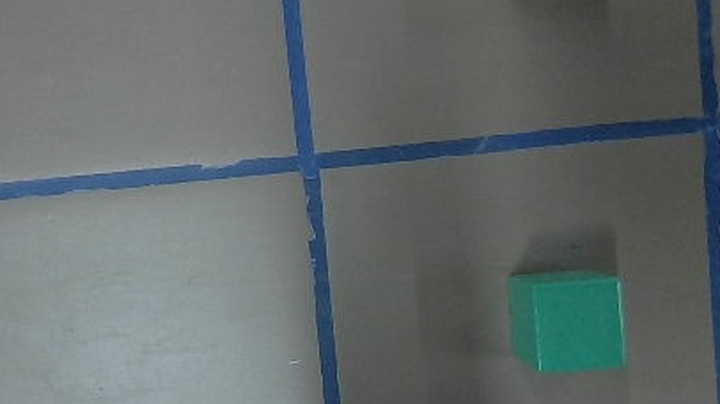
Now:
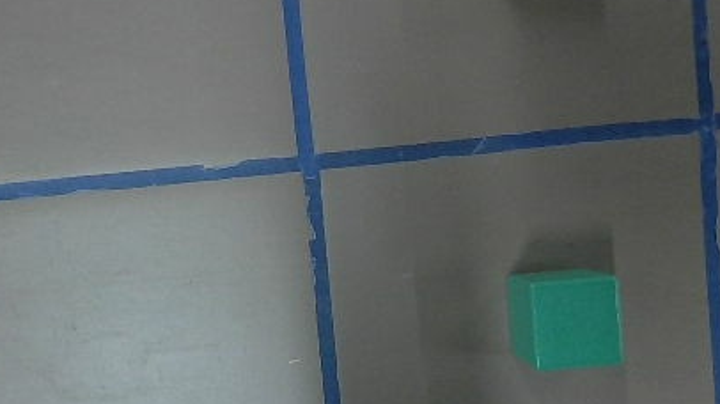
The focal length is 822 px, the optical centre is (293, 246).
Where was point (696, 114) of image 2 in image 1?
[700, 113]
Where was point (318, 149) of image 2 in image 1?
[318, 149]
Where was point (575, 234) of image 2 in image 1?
[577, 235]
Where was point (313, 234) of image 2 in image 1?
[312, 235]
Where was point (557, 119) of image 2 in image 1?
[560, 119]
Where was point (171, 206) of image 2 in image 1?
[169, 206]
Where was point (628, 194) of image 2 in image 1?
[631, 194]
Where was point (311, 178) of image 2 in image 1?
[310, 177]
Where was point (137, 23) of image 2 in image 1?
[135, 21]
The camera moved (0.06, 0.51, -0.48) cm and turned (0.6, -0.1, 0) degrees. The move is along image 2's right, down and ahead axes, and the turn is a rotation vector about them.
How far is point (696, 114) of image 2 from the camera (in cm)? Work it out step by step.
Same point in image 1: (700, 113)
Lens distortion: small
With the camera's turn undone = (700, 113) rotated by (-0.6, 0.1, 0) degrees = (701, 122)
Disparity in y = 122 - 114 = 8 px, too small to triangulate
Depth by eye ~ 49.3 cm
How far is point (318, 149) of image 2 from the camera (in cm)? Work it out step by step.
Same point in image 1: (318, 149)
Lens distortion: small
With the camera's turn undone = (318, 149) rotated by (-0.6, 0.1, 0) degrees = (319, 158)
Disparity in y = 158 - 149 = 9 px, too small to triangulate
Depth by eye ~ 49.0 cm
